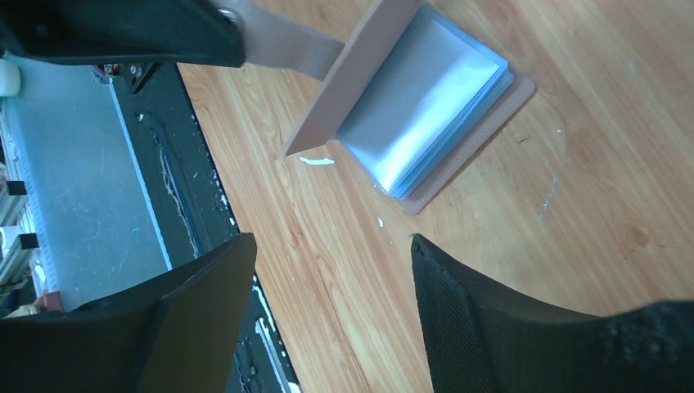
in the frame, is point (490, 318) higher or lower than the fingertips In the frame, point (490, 318) appears lower than the fingertips.
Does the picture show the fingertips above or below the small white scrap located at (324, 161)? The fingertips appear below the small white scrap located at (324, 161) in the picture.
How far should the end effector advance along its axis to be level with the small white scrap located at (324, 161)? Around 11.4 cm forward.
